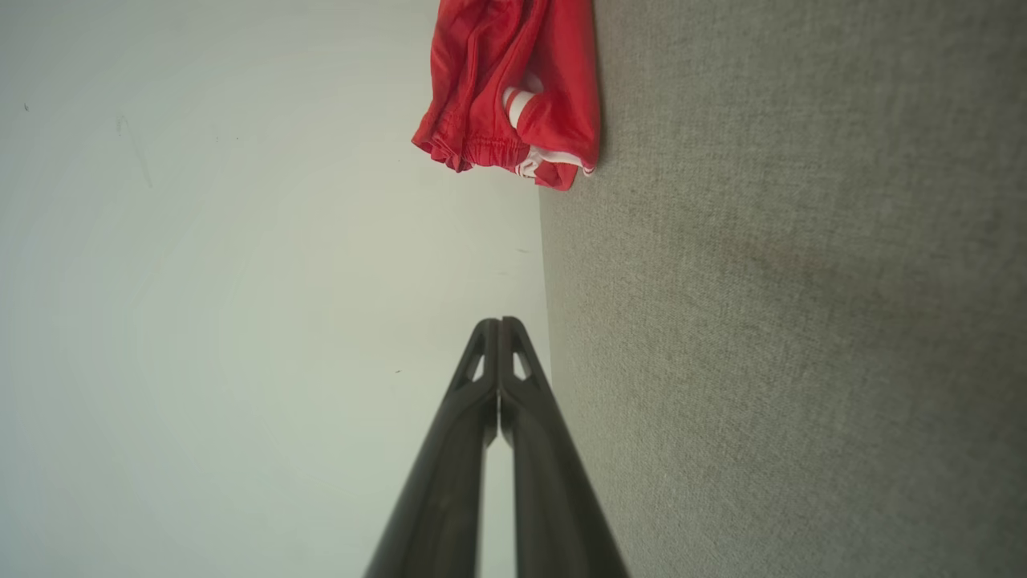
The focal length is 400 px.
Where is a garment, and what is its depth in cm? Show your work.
Position in the image: (511, 117)
Opposite edges: (432, 95), (597, 95)
Span in pixels = 597 - 432 = 165 px
Actual span ≈ 8.4 cm
Distance from the camera = focal length × actual span / span in pixels = 400 × 8.4 / 165 = 20.4 cm
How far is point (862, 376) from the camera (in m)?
0.089
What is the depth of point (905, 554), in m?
0.084
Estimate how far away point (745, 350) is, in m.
0.123
